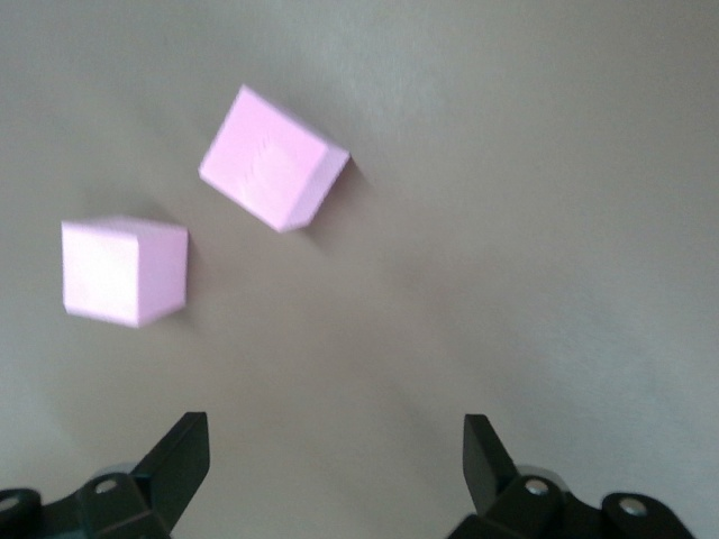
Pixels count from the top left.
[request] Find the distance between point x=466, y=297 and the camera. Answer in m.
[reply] 0.315
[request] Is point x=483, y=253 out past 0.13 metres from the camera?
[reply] yes
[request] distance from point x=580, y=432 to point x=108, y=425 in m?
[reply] 0.404
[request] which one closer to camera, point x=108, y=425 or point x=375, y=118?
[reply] point x=375, y=118
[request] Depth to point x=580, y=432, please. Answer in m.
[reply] 0.320
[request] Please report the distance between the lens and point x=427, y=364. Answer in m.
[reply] 0.330
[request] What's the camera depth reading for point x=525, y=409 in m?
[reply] 0.324
